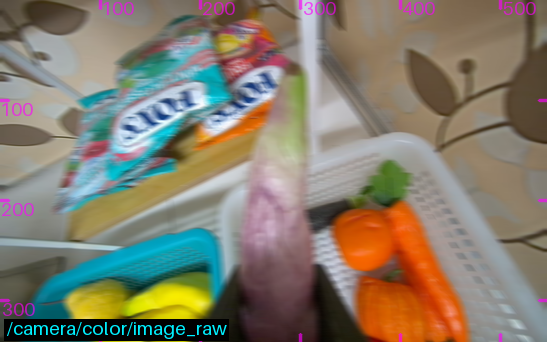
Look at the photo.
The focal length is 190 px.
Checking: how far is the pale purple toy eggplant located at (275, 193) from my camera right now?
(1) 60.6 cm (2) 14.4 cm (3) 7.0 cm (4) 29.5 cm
(3) 7.0 cm
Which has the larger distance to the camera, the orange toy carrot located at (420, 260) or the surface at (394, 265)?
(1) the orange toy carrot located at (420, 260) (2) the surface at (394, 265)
(2) the surface at (394, 265)
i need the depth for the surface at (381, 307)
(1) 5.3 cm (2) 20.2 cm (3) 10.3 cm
(2) 20.2 cm
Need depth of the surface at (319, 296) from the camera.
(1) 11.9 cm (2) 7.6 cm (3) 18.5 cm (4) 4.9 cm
(2) 7.6 cm
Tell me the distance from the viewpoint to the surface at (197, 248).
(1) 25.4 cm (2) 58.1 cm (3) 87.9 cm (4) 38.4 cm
(1) 25.4 cm
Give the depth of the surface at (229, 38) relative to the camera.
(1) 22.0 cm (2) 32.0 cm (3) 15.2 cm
(1) 22.0 cm
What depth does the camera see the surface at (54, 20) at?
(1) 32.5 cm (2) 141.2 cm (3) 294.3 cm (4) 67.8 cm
(1) 32.5 cm
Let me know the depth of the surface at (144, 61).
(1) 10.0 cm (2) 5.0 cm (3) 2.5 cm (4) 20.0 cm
(4) 20.0 cm
